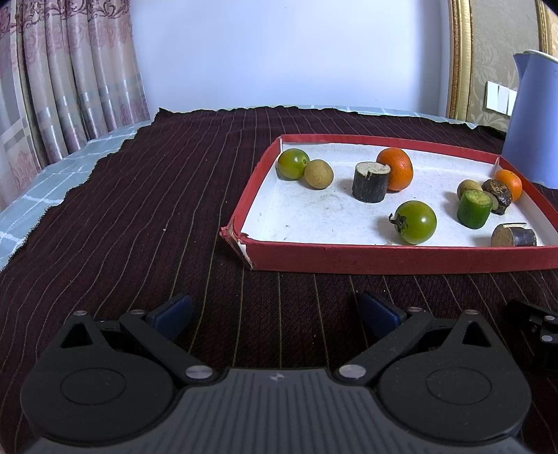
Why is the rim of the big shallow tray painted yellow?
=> The tray's rim is actually red, not yellow.
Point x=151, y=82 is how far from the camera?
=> 36.1 in.
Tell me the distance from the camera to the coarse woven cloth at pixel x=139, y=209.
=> That's 10.1 in.
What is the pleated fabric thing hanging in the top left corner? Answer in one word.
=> Curtain
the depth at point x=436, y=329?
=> 3.0 in from the camera.
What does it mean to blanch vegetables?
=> Boil briefly, then cool quickly
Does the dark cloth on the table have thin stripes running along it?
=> Yes, thin lighter stripes run along the dark cloth.
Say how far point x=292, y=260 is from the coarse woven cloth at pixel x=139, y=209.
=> Roughly 7.5 in.
